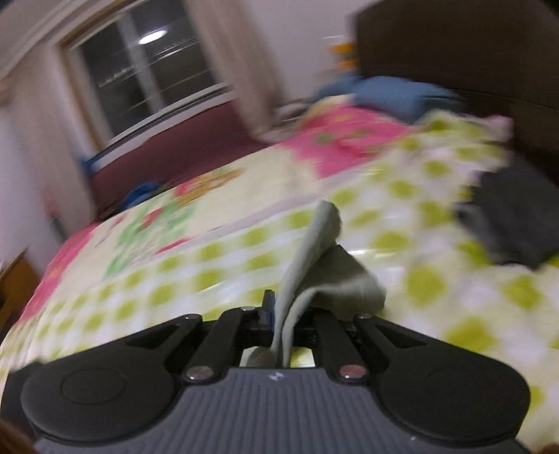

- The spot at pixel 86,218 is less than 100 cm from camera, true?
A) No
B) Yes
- A
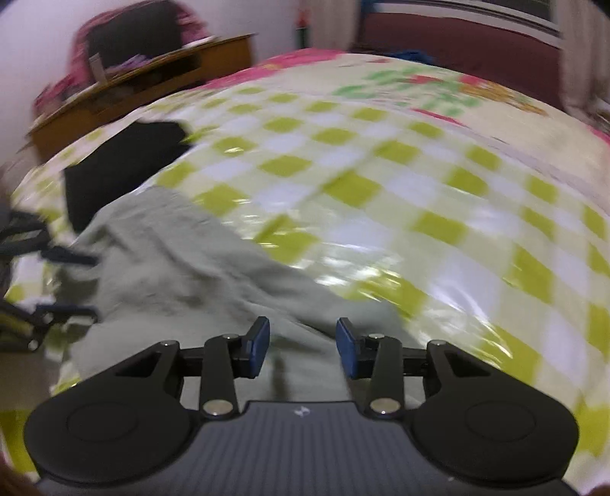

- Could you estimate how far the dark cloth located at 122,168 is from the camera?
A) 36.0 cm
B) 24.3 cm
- A
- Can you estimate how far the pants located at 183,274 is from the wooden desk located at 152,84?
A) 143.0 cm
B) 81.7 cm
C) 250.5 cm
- A
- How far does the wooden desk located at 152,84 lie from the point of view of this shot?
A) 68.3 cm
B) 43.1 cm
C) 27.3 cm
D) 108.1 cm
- D
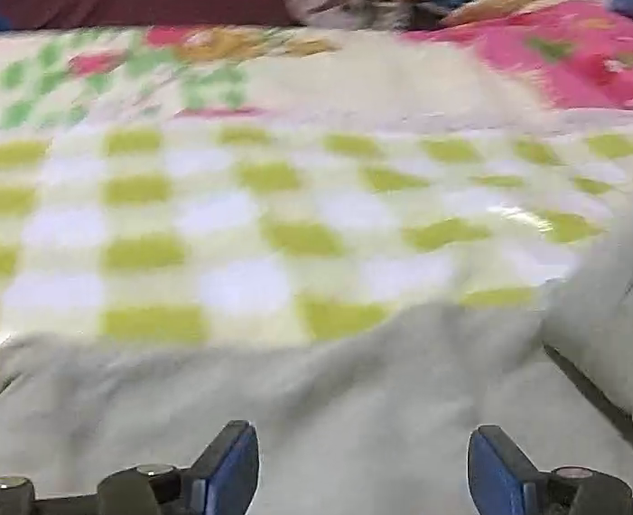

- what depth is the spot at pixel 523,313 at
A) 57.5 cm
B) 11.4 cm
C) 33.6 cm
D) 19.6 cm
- C
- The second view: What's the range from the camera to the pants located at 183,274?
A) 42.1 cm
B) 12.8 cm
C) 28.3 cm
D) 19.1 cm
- D
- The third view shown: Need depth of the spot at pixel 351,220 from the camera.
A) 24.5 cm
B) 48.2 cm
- B
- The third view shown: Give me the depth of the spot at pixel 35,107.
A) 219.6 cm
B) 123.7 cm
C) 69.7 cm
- C
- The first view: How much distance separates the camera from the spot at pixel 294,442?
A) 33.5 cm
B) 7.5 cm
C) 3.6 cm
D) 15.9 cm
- C
